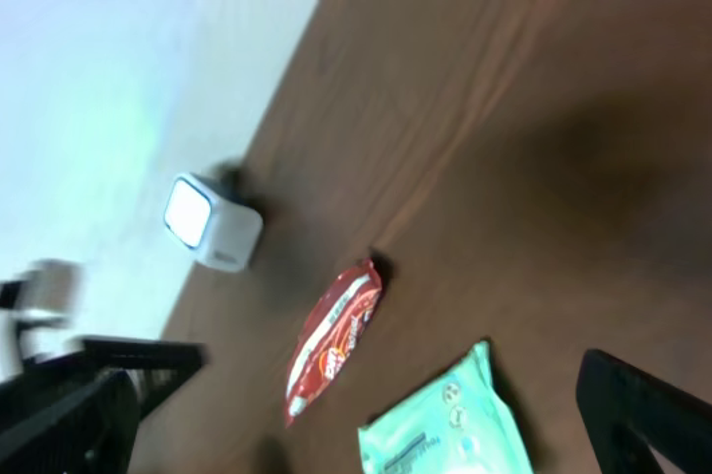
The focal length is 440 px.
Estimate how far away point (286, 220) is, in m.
0.475
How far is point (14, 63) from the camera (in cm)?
46.2
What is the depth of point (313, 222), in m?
0.431
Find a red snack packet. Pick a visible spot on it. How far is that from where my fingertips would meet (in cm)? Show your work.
Where the fingertips would meet: pixel (346, 398), depth ≈ 9.5 cm
Red snack packet: pixel (341, 315), depth ≈ 34.0 cm
Ahead = object depth - fingertip depth = 34.0 - 9.5 = 24.5 cm
Right of the fingertips ≈ -0.5 cm
Down from the fingertips ≈ 2.5 cm
Straight-line distance = √(ahead² + right² + down²) = √(24.5² + (-0.5)² + 2.5²) = 24.6 cm
